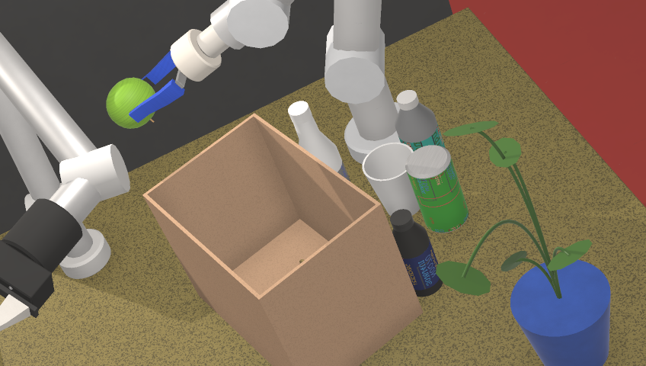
the cup at pixel <391, 177> distance from the can at pixel <436, 188>: 0.14 m
point <471, 277> range from camera: 1.32 m
camera range to the cup at pixel <391, 177>: 1.97 m
depth at point <291, 331>: 1.67 m
